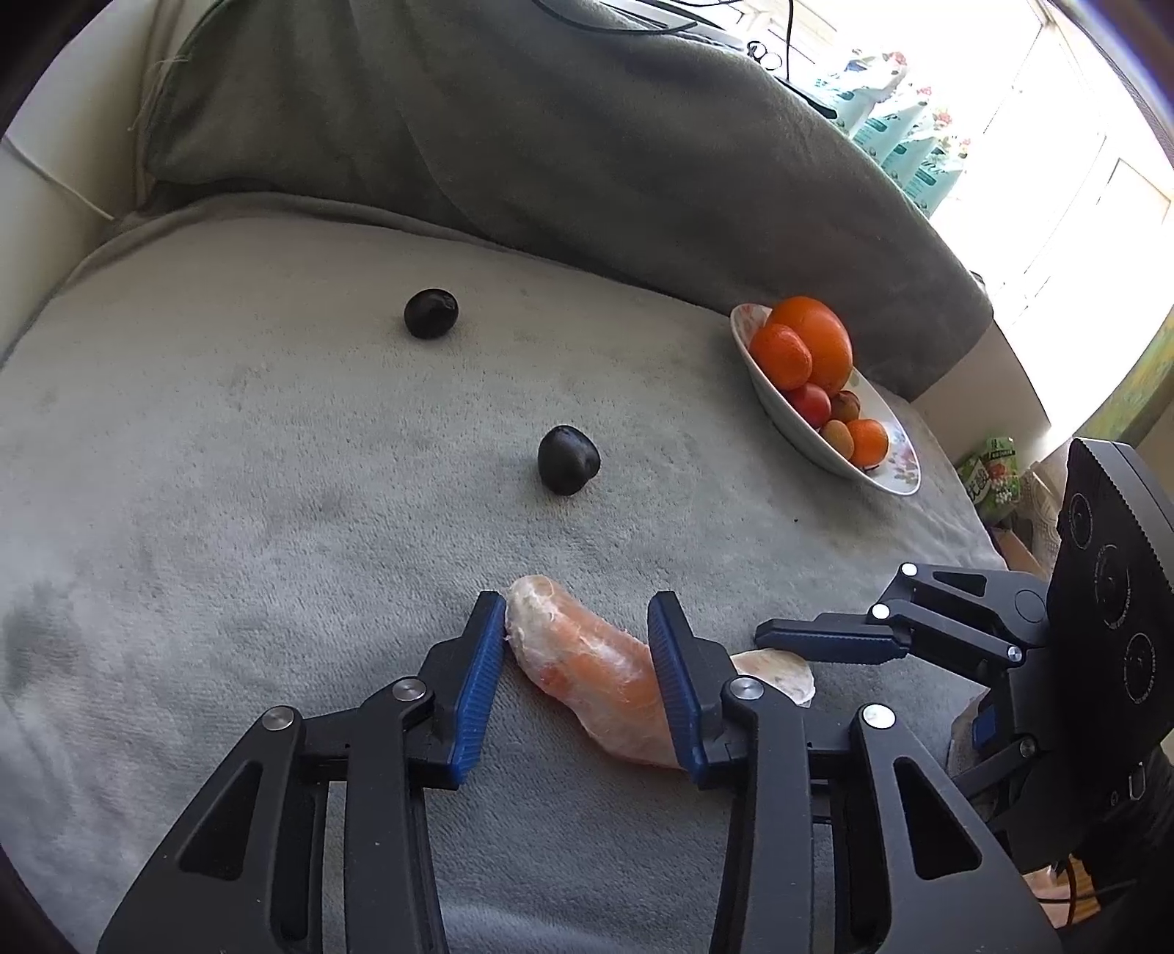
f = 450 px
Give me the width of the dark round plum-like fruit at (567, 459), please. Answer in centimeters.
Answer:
2.3 cm
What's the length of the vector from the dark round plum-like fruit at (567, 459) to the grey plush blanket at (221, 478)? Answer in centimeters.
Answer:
12.1 cm
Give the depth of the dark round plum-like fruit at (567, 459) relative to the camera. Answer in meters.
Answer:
0.157 m
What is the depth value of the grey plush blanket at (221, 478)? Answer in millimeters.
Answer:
113 mm
